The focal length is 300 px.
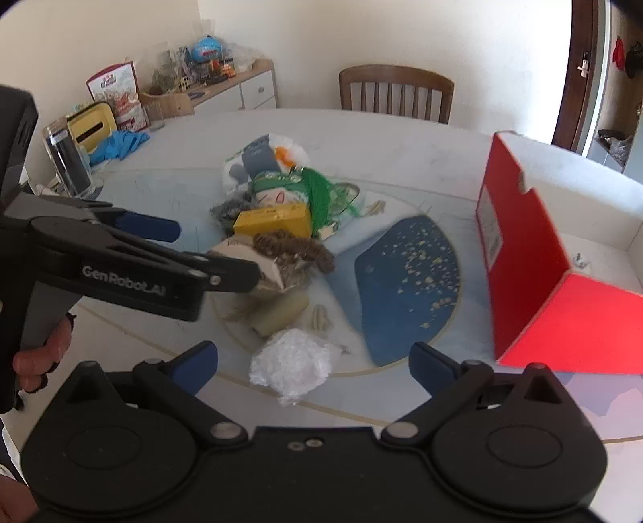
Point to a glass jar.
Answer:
[68,157]

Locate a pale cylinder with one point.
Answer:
(281,314)

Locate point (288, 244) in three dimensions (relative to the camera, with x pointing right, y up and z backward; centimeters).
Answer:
(-2.1, 2.3, -23.3)

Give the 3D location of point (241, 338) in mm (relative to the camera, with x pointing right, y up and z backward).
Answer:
(-61, -52, -237)

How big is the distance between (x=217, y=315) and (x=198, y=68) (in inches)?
47.83

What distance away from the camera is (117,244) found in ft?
0.337

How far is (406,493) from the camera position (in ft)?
0.129

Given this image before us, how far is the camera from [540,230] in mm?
156

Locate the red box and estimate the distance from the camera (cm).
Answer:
[534,274], 15.9 cm

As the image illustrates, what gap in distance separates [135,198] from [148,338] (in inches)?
11.72

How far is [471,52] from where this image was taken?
2.702 feet

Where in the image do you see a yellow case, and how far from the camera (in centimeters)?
(90, 126), 56.4 centimeters

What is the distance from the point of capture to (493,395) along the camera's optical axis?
0.246 ft

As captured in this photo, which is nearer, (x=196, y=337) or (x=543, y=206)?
(x=543, y=206)

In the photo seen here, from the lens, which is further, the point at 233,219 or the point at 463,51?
the point at 463,51

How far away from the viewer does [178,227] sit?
21.3 cm

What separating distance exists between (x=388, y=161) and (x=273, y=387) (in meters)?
0.369

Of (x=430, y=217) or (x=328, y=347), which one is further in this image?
(x=430, y=217)

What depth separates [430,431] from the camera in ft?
0.183

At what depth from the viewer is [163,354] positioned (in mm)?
228

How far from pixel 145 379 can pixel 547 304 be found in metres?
0.199
